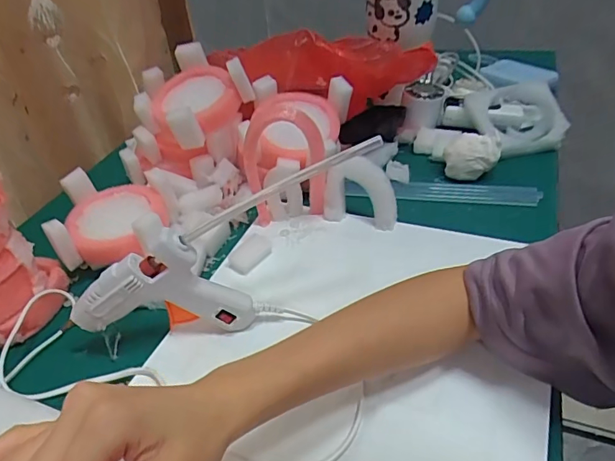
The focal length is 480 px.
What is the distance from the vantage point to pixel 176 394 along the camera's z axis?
0.22 m

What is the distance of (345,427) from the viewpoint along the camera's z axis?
323 millimetres

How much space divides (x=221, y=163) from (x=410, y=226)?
0.23 m

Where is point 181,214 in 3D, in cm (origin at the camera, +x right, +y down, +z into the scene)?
(-14.3, -1.6, 53.4)

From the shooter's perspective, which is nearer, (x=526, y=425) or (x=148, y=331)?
(x=526, y=425)

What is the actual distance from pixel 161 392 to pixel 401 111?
0.50 m

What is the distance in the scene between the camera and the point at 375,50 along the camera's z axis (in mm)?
586

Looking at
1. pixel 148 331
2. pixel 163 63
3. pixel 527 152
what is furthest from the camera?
pixel 163 63

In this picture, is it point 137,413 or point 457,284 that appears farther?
point 457,284

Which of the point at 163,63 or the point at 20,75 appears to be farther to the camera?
the point at 163,63

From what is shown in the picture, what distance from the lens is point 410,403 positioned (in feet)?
1.10

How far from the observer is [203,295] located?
0.37 meters

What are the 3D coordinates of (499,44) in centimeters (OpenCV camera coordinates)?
(40.2, -38.7, 107.4)

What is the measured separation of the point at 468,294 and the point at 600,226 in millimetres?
86

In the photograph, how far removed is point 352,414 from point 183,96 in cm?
40.7

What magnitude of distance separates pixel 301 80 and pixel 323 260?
0.28 m

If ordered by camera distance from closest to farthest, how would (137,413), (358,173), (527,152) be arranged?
(137,413), (358,173), (527,152)

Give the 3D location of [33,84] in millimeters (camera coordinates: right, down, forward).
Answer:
(-386, -203, 670)

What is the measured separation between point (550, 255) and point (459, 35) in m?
0.60

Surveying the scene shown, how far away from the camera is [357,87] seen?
2.105 ft

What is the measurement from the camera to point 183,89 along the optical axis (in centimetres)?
56.2

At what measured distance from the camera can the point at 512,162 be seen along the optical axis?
1.958 feet

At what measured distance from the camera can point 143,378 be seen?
0.37 metres
